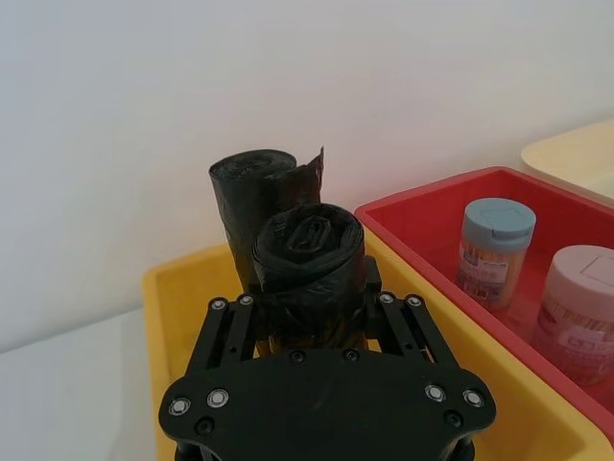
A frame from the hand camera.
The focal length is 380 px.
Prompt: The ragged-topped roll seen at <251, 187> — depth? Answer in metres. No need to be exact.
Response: 0.19

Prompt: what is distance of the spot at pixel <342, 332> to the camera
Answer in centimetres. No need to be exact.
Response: 15

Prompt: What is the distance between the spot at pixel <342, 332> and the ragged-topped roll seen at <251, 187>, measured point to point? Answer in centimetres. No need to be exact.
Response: 9

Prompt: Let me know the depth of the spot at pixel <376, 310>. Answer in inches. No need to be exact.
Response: 6

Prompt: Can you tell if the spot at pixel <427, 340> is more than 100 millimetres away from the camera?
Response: yep

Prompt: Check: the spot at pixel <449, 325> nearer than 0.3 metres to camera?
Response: yep

